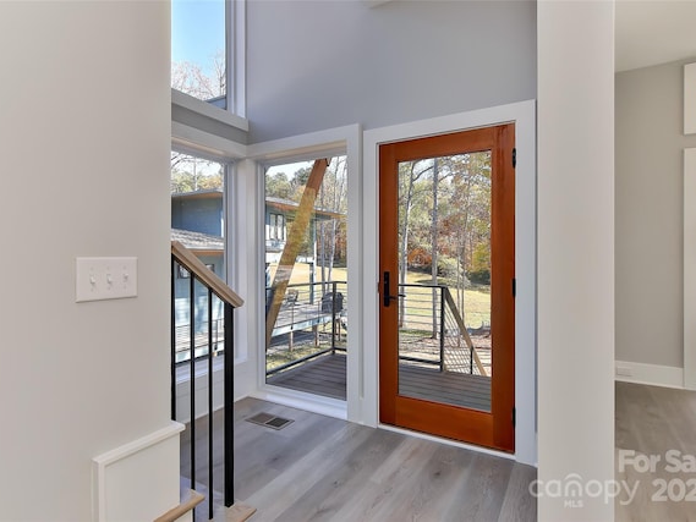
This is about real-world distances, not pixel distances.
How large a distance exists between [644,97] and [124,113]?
441cm

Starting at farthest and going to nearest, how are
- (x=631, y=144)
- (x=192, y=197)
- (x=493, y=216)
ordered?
(x=631, y=144)
(x=192, y=197)
(x=493, y=216)

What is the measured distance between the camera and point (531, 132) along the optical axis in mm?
2208

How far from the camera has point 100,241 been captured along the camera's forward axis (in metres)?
1.18

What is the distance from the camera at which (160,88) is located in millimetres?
1341

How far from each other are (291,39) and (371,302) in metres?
2.26

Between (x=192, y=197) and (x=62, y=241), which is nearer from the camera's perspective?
(x=62, y=241)

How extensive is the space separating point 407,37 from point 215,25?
182 centimetres

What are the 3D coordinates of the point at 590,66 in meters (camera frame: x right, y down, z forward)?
(0.78, -0.63, 1.21)

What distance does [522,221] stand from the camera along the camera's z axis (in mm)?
2238

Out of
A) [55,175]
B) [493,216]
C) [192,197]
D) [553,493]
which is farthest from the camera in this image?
[192,197]

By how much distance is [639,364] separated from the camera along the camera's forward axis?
143 inches

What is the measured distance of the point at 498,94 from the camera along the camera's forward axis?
2.32m

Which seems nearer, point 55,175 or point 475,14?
point 55,175

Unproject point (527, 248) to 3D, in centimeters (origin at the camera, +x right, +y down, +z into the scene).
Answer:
(107, -7, 223)

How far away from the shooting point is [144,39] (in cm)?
129

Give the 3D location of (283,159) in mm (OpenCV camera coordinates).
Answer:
(-565, -891, 3335)

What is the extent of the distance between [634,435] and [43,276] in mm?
3395

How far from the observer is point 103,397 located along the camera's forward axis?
1197 mm

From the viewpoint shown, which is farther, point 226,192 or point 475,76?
point 226,192

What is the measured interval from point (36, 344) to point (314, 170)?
245 cm

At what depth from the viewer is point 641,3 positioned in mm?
2709

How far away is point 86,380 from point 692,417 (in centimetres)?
388
